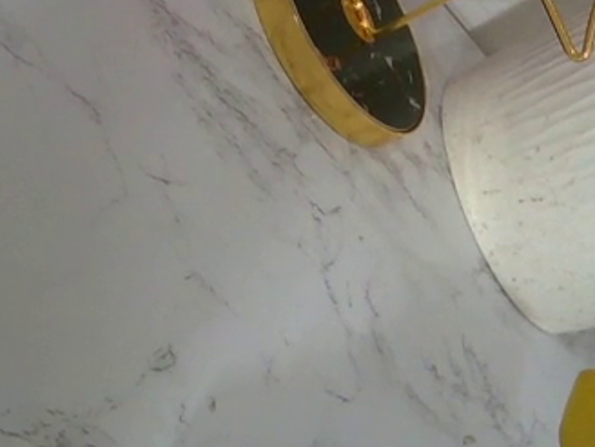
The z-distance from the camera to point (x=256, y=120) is 0.343 m.
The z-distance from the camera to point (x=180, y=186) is 0.284 m.
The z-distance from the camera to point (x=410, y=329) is 0.397 m.
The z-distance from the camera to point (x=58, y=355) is 0.213 m.
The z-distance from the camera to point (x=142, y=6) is 0.300 m.
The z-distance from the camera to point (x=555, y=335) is 0.579 m.
